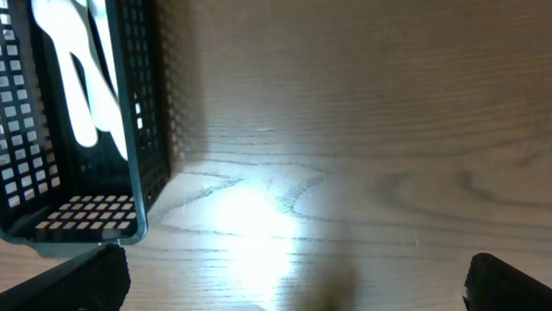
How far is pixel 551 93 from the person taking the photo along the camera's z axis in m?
0.304

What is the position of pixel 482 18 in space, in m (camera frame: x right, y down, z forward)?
(0.176, -0.117, 0.294)

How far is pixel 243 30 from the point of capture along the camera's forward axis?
1.047 ft

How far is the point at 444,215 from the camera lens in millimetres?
347

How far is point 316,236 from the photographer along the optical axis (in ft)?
1.208

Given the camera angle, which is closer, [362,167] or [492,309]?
[492,309]

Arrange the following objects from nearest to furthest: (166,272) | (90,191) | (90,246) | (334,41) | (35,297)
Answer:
(35,297), (90,246), (334,41), (90,191), (166,272)

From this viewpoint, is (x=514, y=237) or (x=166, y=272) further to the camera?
(x=166, y=272)

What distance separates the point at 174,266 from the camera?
0.396 metres

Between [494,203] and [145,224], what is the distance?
316mm

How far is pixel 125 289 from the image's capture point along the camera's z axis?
102 mm

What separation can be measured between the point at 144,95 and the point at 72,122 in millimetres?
98

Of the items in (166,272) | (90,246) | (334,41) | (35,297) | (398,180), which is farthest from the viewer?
(166,272)

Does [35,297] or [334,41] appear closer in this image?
[35,297]

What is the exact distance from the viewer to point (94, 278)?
3.40 inches

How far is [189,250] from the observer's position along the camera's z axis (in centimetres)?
38.8

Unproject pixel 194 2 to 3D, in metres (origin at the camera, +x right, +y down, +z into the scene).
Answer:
(-0.072, -0.134, 0.317)

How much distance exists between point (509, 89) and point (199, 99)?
28.0cm

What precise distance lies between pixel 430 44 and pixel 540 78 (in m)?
0.102

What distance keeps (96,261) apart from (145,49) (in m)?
0.252

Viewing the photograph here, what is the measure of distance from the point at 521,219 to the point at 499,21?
0.188 metres

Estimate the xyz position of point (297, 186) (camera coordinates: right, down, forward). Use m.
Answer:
(0.022, 0.030, 0.355)

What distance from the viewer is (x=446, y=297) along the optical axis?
0.371 m
